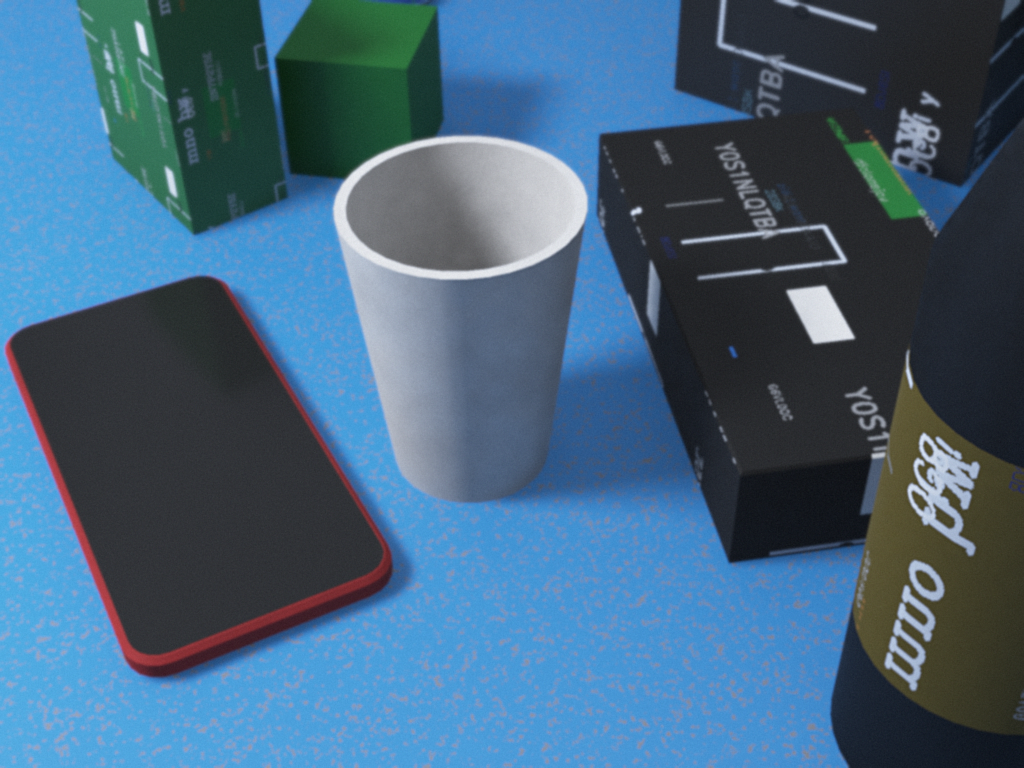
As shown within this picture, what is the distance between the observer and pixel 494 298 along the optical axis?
34.9 centimetres

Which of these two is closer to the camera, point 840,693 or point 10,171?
point 840,693

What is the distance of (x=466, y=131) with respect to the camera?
1.846 feet

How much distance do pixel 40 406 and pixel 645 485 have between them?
185mm

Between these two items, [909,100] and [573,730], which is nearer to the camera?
[573,730]

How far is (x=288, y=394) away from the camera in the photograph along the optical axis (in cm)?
43.3

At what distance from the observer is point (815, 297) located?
421mm

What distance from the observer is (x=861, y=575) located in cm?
31.6

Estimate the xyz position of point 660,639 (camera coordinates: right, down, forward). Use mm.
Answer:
(39, 67, 370)

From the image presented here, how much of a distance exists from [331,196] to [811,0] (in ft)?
0.632

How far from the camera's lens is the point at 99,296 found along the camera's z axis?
485 mm

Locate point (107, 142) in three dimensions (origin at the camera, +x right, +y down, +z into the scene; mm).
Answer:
(-161, -96, 560)

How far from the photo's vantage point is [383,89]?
0.508 meters

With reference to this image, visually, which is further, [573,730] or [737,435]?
[737,435]

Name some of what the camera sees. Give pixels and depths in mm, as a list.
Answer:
- cube (358, 83): 509 mm
- cup (468, 328): 355 mm

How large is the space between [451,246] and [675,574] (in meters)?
0.113

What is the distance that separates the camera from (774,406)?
38.5 centimetres

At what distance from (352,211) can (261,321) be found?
110mm
